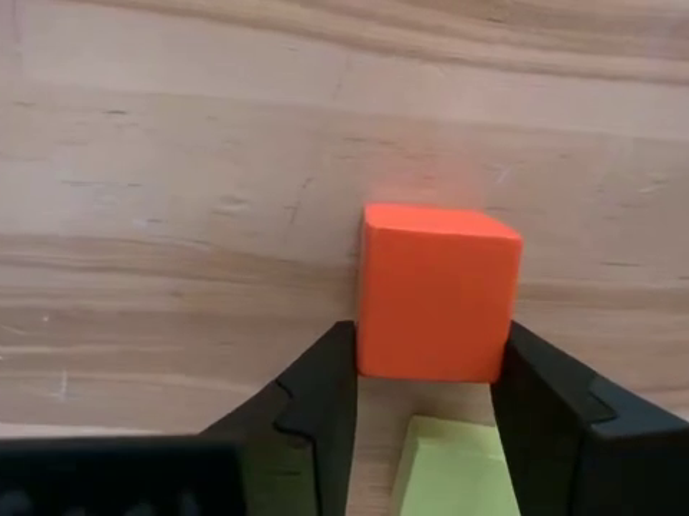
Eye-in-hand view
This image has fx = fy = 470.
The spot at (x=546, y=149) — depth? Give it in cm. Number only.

11.0

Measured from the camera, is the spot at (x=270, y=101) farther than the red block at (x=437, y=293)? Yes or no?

yes

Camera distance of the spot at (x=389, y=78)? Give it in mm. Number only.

107

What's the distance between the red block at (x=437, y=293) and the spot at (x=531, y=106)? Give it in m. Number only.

0.054

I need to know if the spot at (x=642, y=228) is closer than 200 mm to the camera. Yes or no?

yes

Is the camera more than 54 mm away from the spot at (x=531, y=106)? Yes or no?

yes

